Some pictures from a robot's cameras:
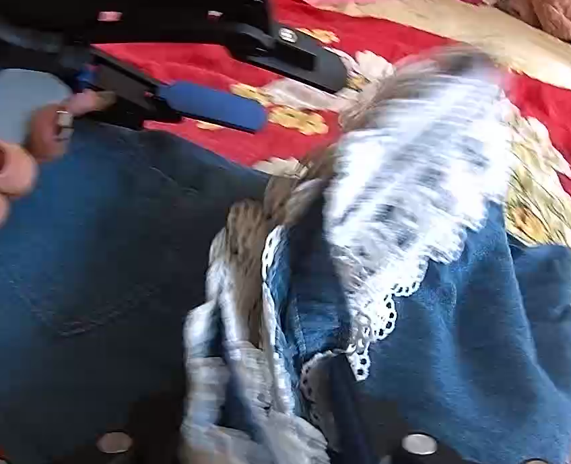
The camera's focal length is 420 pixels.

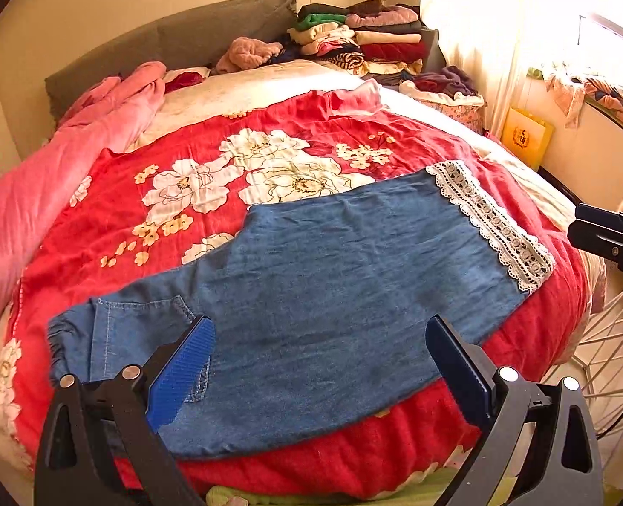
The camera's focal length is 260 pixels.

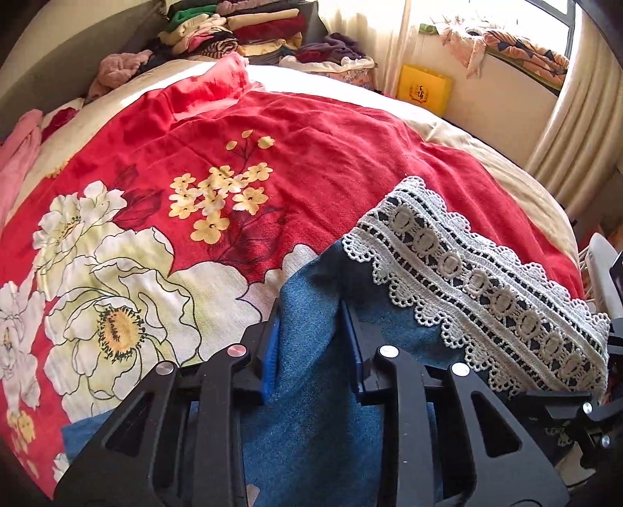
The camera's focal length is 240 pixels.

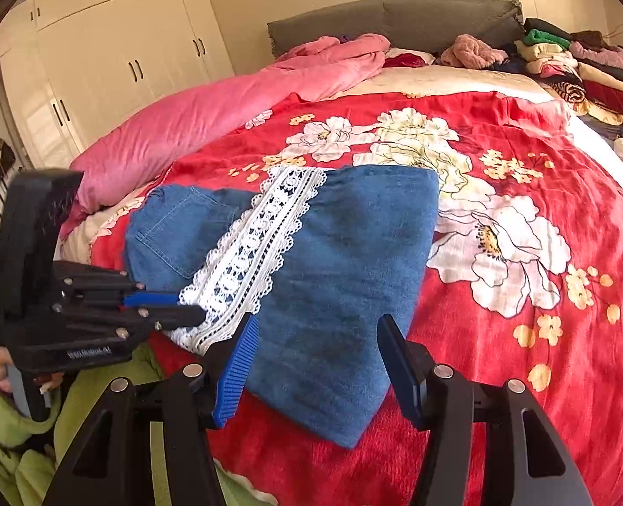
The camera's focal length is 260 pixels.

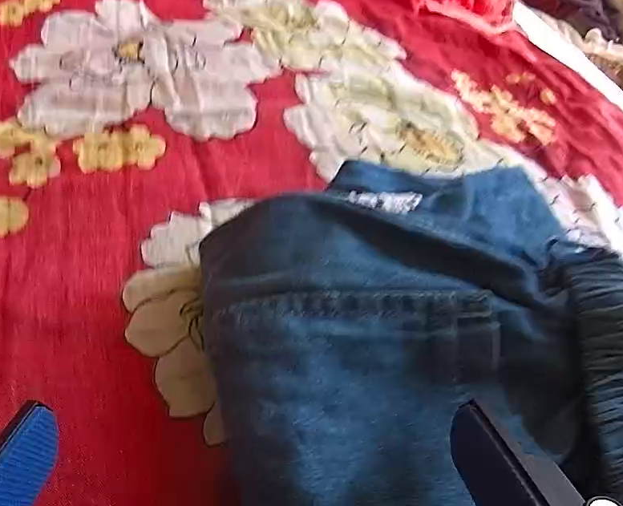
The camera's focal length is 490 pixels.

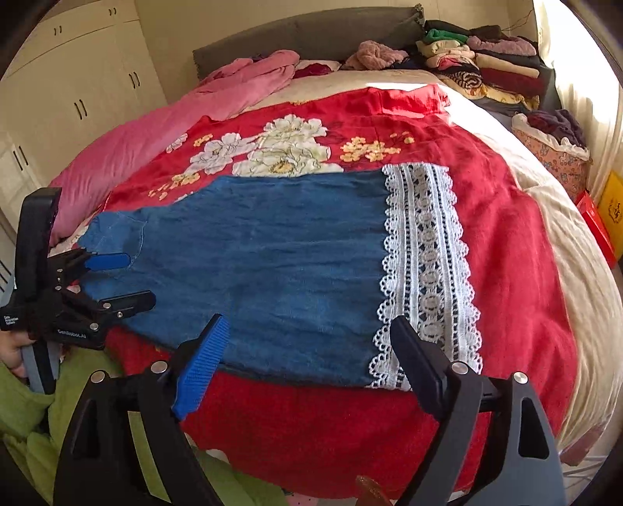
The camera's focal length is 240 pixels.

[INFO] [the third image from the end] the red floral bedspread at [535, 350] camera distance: 11.2 cm
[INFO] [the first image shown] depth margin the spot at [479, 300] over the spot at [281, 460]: 7.4 cm
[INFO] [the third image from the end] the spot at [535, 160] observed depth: 25.2 cm
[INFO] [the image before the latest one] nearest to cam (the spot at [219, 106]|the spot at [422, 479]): the spot at [422, 479]
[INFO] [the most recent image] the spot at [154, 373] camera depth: 6.5 cm
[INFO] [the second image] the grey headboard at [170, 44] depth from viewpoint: 124.8 cm
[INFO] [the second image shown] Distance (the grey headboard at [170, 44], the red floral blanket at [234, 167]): 187.3 cm
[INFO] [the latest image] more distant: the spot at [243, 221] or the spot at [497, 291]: the spot at [243, 221]
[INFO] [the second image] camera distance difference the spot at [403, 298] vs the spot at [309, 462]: 7.0 cm
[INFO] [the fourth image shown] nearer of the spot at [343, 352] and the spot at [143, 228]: the spot at [343, 352]
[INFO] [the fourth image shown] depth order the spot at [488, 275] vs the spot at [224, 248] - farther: the spot at [224, 248]
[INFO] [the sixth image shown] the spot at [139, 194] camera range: 43.4 cm
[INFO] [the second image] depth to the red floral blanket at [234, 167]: 38.3 cm
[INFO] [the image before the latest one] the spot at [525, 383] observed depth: 14.0 cm
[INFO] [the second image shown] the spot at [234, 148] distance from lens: 42.5 cm
